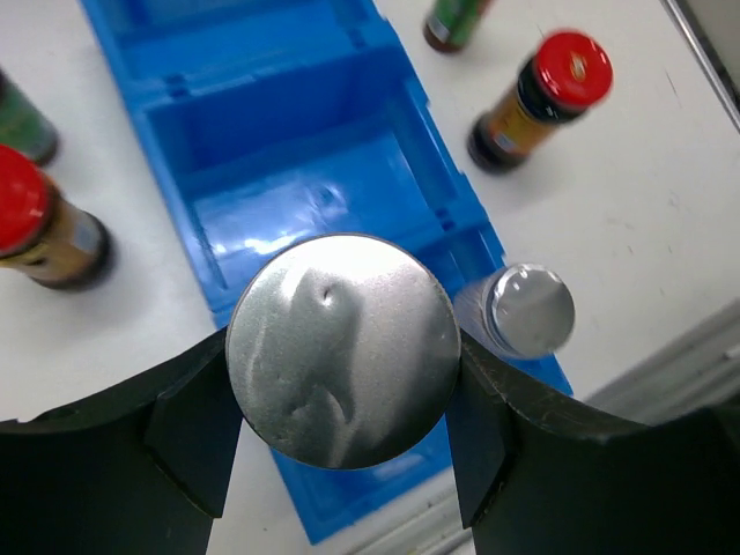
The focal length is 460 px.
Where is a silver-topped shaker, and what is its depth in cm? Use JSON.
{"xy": [341, 346], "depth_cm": 11.0}
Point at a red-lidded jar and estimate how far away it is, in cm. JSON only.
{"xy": [34, 231], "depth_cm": 25.2}
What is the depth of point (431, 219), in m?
0.322
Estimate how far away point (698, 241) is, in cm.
50.6
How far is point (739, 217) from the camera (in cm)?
52.3
